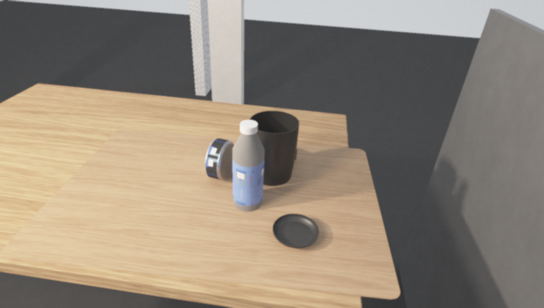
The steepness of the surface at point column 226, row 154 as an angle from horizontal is 89°.
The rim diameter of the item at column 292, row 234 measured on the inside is 7.9 centimetres.
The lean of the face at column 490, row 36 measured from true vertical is 0°.
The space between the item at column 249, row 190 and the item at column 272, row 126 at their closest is 2.9 centimetres.
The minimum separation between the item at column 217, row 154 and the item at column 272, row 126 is 3.4 centimetres.
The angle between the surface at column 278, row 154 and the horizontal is 88°.
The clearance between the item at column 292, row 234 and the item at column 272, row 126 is 10.1 centimetres.
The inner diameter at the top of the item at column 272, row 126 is 9.8 centimetres.
